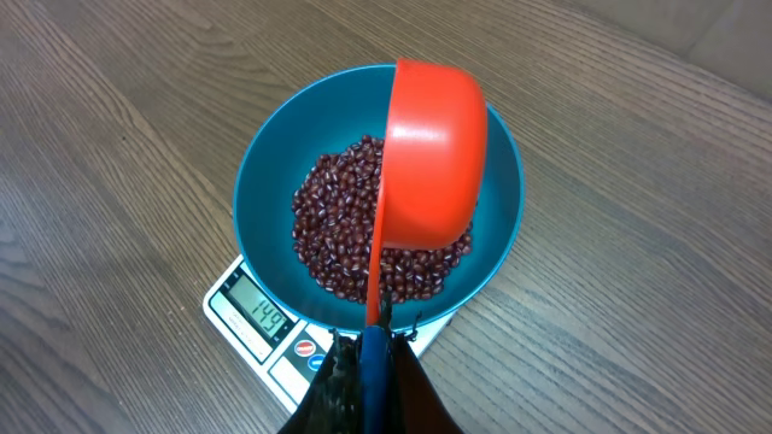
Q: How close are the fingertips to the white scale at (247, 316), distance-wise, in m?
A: My estimate: 0.231 m.
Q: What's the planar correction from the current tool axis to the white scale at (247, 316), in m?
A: The sideways and vertical offset from the gripper's axis to the white scale at (247, 316) is 0.104 m left and 0.122 m down.
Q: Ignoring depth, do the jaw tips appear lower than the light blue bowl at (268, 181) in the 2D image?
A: Yes.
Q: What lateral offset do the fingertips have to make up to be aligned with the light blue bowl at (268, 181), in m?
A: Roughly 0.077 m left for the light blue bowl at (268, 181).
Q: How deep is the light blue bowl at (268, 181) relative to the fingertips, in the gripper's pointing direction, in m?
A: The light blue bowl at (268, 181) is 0.174 m ahead.
